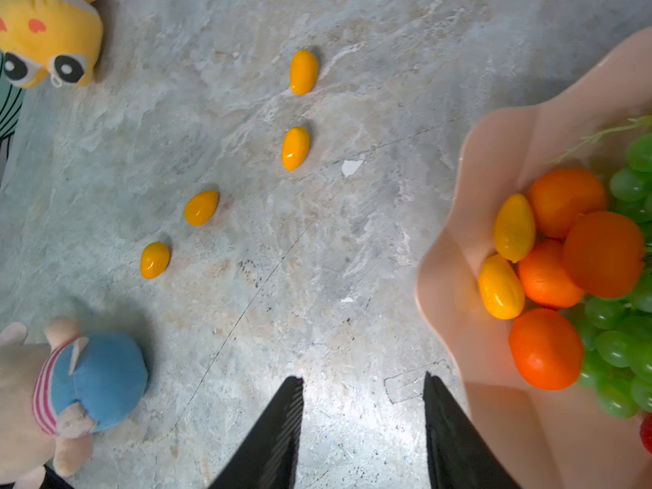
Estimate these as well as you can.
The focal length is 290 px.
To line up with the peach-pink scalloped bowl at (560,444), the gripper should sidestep right.
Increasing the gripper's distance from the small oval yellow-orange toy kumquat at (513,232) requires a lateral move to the left.
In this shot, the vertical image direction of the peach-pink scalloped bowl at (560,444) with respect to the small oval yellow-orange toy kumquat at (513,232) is down.
